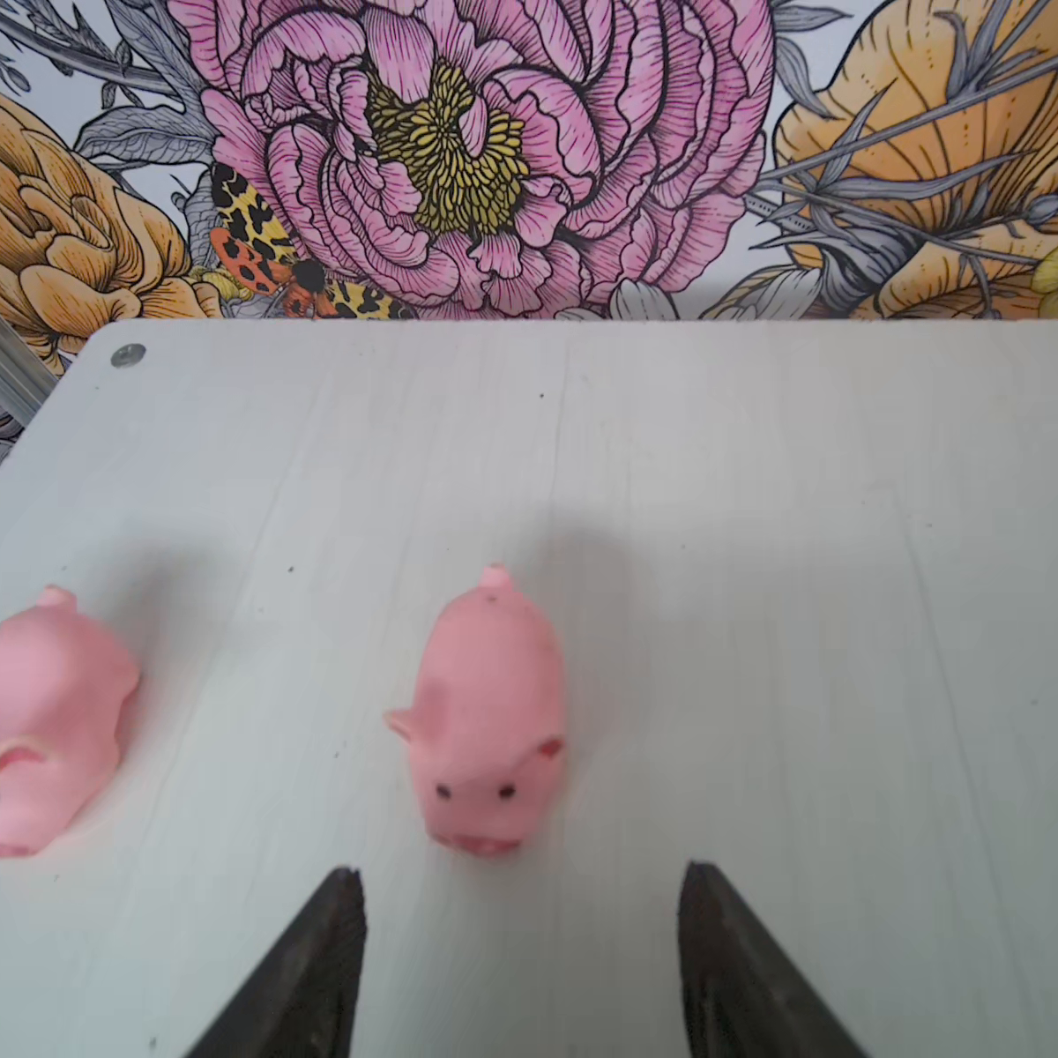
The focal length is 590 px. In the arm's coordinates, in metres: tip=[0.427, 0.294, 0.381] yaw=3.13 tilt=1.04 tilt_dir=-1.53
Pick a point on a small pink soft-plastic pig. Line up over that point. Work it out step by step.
Small pink soft-plastic pig: pixel (17, 755)
Going straight down, the gripper lands at: (525, 909)
Error right in the picture ~ -0.092 m
Error up in the picture ~ 0.024 m
Picture right, in the arm's axes = (cos(yaw), sin(yaw)) = (cos(3.13), sin(3.13)) = (-1.000, 0.012)
Picture up, in the arm's axes = (-sin(yaw), cos(yaw)) = (-0.012, -1.000)
Move = error right * picture right + error up * picture up = -0.092 * (-1.000, 0.012) + 0.024 * (-0.012, -1.000) = (0.092, -0.025) m
Target = tip + move = (0.427, 0.294) + (0.092, -0.025) = (0.519, 0.269) m
Length of the move = sqrt(0.092**2 + (-0.025)**2) = 0.095 m
Already lined up (within 0.02 m)? 0.095 >= 0.02, so no
